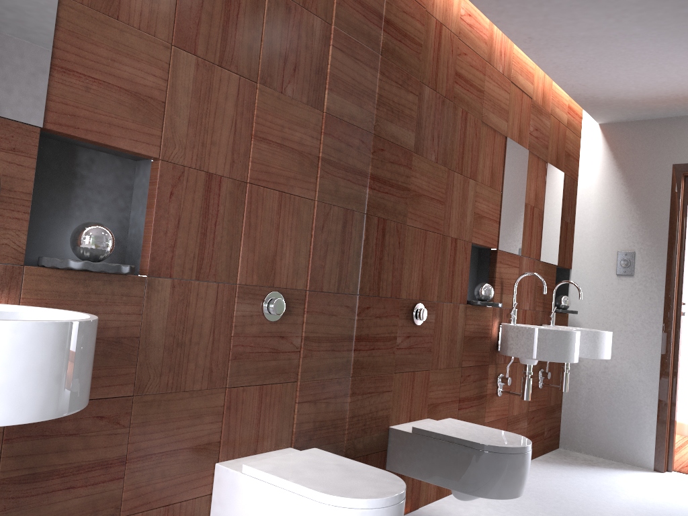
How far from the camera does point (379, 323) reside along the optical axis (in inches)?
88.1

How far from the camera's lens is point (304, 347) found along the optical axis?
2074 millimetres

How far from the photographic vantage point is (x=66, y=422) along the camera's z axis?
1440mm

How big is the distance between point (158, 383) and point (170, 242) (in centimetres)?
39

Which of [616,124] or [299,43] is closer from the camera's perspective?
[616,124]

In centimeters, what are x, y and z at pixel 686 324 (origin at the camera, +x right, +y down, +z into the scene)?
(93, 18, 161)

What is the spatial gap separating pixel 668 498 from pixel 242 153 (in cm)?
155

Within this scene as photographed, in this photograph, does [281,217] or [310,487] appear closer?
[310,487]

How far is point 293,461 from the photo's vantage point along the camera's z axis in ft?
5.92

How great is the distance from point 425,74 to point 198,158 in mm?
967

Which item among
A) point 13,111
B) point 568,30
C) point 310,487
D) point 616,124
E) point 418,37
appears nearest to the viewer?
point 13,111

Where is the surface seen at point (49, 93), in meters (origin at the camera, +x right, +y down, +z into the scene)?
(-0.68, -0.38, 1.38)

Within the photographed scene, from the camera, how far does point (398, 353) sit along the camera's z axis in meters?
2.17

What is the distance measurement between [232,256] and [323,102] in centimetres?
68

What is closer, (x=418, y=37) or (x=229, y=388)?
(x=229, y=388)

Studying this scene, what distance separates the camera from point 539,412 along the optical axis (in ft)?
6.00

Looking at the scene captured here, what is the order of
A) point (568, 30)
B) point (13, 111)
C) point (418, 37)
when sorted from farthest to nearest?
point (418, 37), point (568, 30), point (13, 111)

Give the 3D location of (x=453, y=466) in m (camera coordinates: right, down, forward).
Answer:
(0.36, 0.70, 1.99)

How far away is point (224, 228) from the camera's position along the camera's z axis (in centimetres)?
179

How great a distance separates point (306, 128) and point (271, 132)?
0.17m

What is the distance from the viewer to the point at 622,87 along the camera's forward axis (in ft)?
5.83

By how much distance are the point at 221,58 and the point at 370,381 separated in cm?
124

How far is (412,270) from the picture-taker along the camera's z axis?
2.17 m
